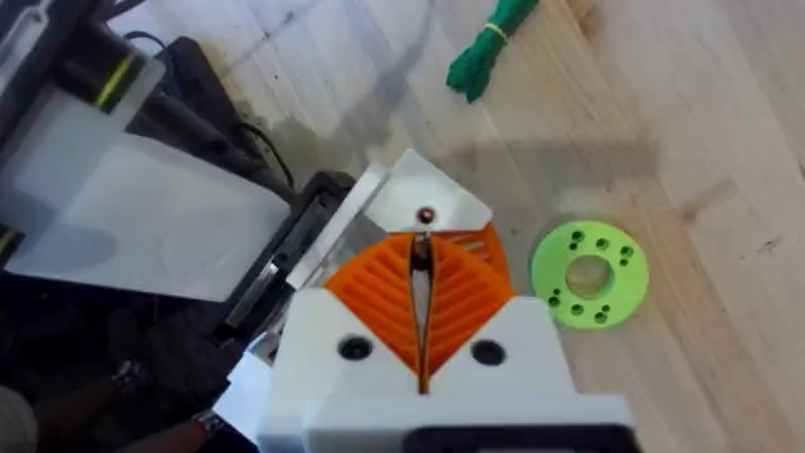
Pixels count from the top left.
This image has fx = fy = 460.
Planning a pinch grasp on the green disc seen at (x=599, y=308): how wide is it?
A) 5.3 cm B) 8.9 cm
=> B)
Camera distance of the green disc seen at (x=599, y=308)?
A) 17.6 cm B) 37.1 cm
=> B)
